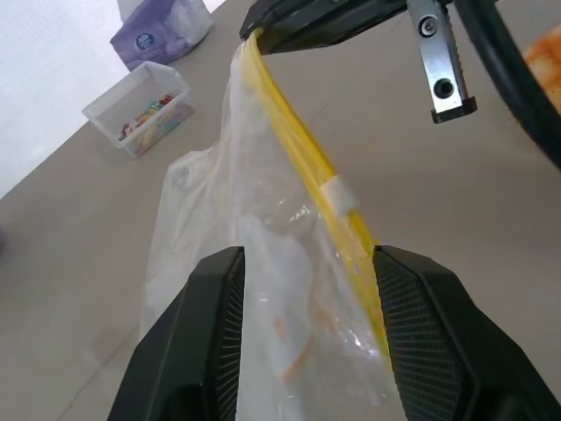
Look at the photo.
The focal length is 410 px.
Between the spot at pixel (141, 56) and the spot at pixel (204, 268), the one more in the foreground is the spot at pixel (204, 268).
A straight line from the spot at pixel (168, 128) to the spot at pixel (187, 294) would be 19.8 inches long.
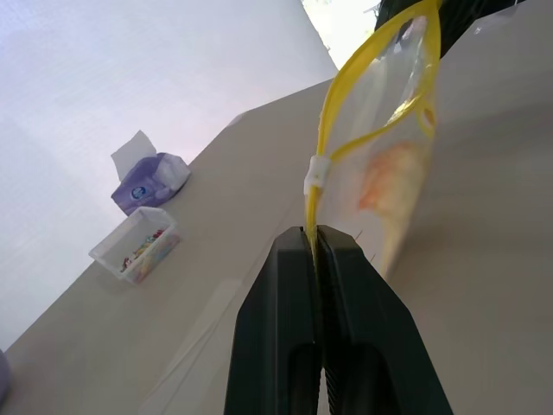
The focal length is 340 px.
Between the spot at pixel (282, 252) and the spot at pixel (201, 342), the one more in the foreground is the spot at pixel (282, 252).
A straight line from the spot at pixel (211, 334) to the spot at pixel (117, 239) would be 14.5 inches long.
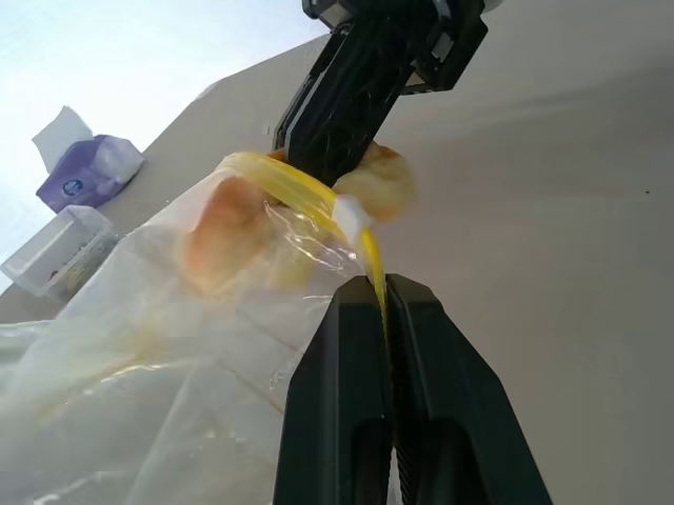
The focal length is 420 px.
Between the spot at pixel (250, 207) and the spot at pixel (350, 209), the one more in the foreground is the spot at pixel (350, 209).
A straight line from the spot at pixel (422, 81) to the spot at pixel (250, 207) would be 3.0 inches long.
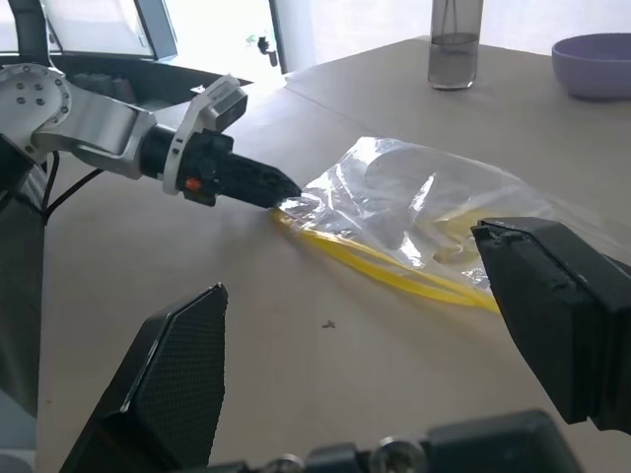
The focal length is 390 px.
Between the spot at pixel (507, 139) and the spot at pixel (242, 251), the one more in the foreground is the spot at pixel (242, 251).
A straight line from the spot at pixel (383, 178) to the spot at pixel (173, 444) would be 12.6 inches long.
